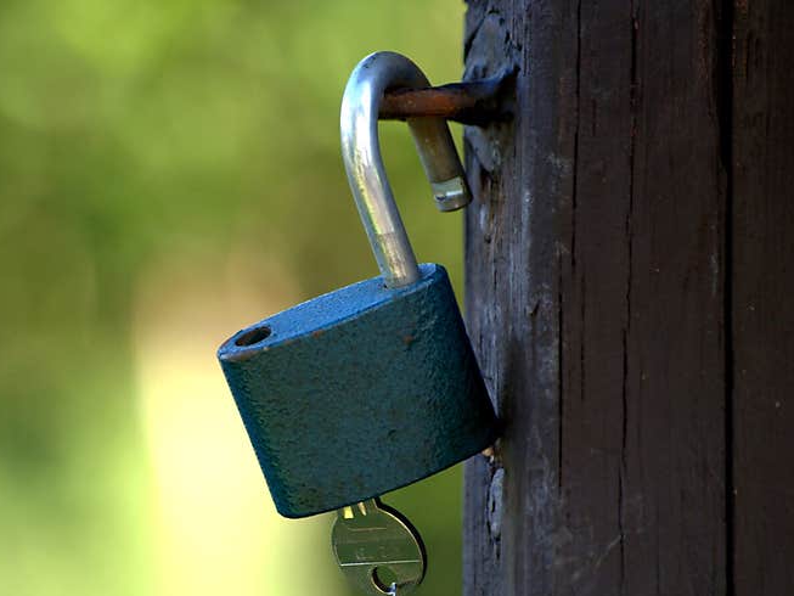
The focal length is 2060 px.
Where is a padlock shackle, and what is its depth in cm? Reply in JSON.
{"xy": [375, 169], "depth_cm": 46.0}
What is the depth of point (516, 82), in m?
0.458
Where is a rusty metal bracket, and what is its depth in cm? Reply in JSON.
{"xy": [455, 101], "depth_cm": 46.9}
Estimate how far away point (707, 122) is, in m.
0.436
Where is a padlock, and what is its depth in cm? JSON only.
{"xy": [367, 341], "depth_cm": 44.6}
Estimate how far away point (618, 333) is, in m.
0.439
